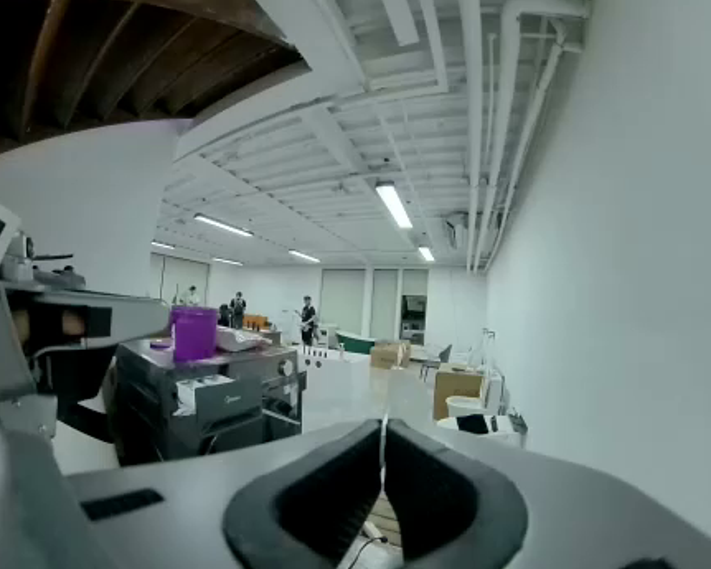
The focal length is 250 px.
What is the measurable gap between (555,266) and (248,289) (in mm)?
5960

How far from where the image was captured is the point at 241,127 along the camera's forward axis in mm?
1723

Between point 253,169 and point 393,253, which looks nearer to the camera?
point 253,169

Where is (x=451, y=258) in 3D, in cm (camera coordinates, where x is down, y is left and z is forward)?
(-53.9, -187.3, 465.8)

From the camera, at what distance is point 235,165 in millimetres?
2700

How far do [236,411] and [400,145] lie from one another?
2.341 m

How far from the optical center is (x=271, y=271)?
5.877 m

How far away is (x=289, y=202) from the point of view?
367.1cm

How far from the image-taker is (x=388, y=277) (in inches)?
205.58

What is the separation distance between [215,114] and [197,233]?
3.413 meters

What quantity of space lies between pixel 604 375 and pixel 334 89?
1984mm

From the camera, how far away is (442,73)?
1002mm

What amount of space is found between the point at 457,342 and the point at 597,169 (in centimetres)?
434.6

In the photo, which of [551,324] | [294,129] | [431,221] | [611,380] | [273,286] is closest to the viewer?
[611,380]

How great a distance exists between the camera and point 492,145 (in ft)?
4.860

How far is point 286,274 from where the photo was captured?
226.46 inches

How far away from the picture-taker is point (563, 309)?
107.7 centimetres

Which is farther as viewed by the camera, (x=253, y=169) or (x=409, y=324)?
(x=409, y=324)

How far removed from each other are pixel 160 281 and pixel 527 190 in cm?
610.0

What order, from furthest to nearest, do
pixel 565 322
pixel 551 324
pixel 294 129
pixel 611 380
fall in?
pixel 294 129
pixel 551 324
pixel 565 322
pixel 611 380

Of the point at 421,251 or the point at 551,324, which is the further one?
the point at 421,251

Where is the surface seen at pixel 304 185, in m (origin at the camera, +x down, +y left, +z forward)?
(-1.215, 0.641, 2.979)

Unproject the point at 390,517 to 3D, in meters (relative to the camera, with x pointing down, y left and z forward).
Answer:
(1.273, -0.154, 1.035)
